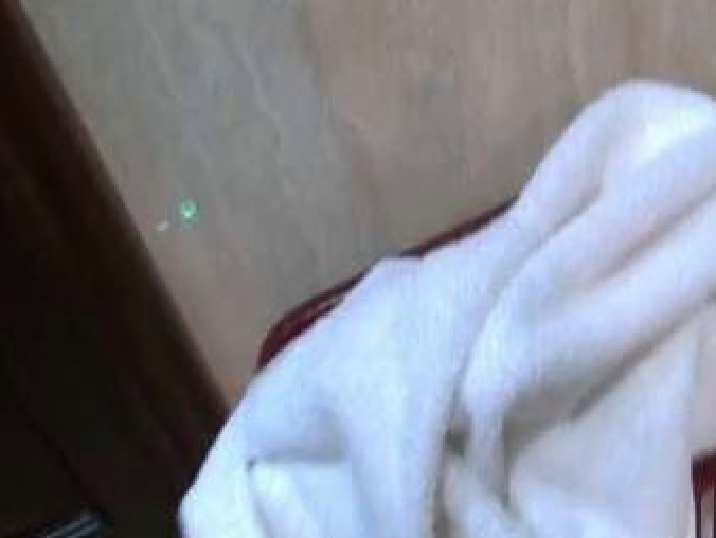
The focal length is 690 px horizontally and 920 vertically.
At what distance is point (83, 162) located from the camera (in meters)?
0.458

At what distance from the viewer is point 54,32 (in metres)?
0.436

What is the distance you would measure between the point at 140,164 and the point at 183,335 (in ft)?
0.338

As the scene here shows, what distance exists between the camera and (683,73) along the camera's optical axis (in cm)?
51.2

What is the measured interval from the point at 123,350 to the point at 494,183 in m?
0.284

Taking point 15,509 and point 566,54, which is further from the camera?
point 15,509

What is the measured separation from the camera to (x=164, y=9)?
437 millimetres

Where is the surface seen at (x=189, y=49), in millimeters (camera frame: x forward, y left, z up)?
(450, 100, 100)

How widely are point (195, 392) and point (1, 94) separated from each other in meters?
0.200

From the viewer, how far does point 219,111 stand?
469 millimetres

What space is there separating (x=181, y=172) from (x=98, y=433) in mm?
286

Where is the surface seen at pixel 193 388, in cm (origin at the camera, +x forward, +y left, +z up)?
(54.2, 12.1, -6.9)

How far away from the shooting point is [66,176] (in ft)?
1.488

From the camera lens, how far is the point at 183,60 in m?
0.451

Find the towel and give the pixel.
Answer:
[515,399]

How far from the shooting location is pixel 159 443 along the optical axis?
0.555 m

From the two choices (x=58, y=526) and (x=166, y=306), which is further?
(x=58, y=526)

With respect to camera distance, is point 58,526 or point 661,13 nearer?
point 661,13
